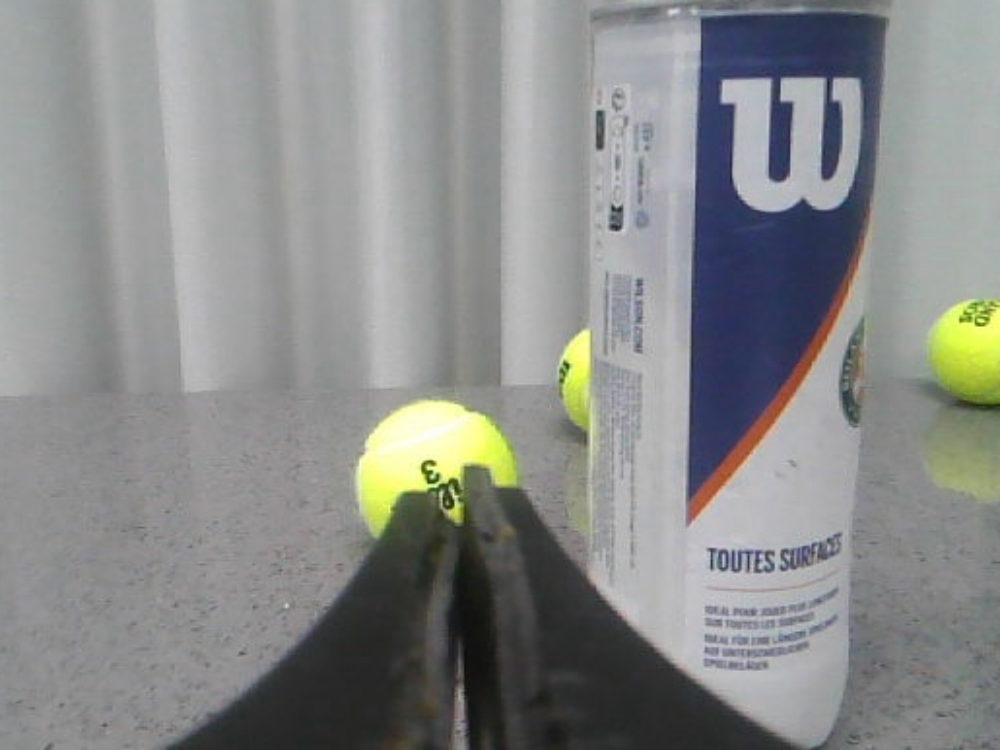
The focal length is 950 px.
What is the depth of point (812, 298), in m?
0.236
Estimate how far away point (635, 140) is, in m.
0.240
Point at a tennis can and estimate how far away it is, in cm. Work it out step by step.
Pixel: (744, 340)
Endpoints: (590, 353), (863, 370)
Size in the image = √((863 - 590)² + (370 - 353)²) = 274 px
Physical size ≈ 7.1 cm
Distance = focal length · physical size / size in the image = 950 · 7.1 / 274 = 24.6 cm
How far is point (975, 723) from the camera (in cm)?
29.0
